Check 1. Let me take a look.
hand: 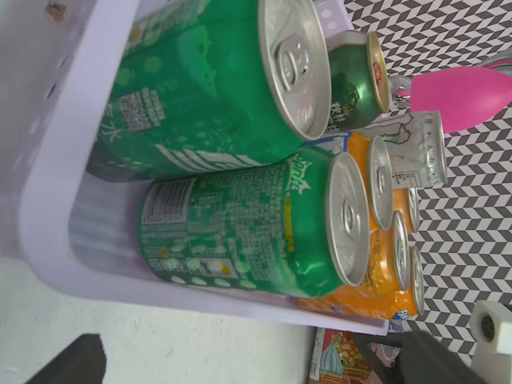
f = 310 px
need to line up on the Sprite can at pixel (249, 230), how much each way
Adjust 6 millimetres to the right and 3 millimetres up.

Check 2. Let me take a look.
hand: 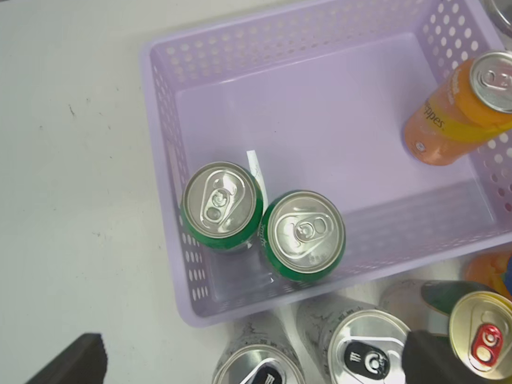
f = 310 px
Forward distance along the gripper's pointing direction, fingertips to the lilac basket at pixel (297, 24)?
304 millimetres ahead.

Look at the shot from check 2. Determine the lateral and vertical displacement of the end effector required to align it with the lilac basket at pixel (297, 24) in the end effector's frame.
68 millimetres to the right and 57 millimetres up, then it's aligned.

